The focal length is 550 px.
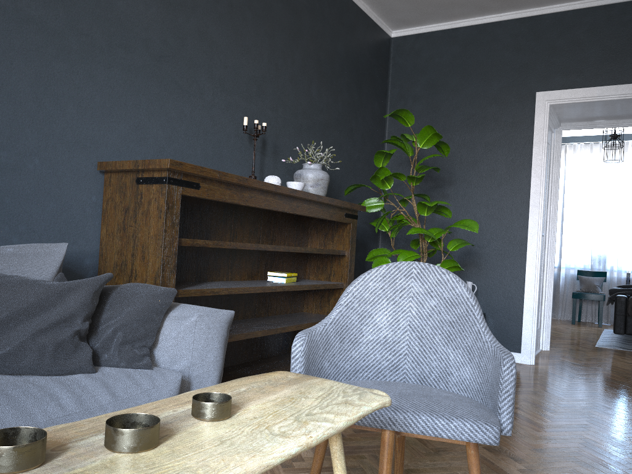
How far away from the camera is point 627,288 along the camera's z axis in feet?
19.8

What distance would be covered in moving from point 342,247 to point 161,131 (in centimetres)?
159

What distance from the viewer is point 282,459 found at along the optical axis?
0.75 metres

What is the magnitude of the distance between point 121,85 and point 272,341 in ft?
6.28

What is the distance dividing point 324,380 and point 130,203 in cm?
158

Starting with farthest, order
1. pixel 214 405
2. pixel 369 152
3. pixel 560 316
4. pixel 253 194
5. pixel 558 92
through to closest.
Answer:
pixel 560 316
pixel 369 152
pixel 558 92
pixel 253 194
pixel 214 405

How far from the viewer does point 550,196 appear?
5.34 metres

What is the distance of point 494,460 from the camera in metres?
2.29

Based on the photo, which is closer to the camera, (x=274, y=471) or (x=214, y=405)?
(x=214, y=405)

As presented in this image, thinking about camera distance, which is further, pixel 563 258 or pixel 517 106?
pixel 563 258

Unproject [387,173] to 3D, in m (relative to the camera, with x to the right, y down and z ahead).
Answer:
(0.52, -0.52, 3.96)

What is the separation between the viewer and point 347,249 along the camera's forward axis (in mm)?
3842

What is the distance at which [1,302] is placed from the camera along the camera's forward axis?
1553 mm

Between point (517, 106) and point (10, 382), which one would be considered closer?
point (10, 382)

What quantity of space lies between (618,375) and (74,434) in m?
4.52

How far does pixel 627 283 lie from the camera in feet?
27.0

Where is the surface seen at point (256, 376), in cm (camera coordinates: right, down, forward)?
(-13, 28, 118)

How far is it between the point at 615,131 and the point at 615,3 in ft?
8.40

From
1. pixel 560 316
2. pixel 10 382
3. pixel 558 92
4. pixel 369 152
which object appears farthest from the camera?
pixel 560 316

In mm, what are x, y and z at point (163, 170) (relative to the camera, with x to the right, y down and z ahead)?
(-652, -323, 2334)

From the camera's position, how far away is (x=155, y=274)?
7.66 feet

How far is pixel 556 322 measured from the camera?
8.11m

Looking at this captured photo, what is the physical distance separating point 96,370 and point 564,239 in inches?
329
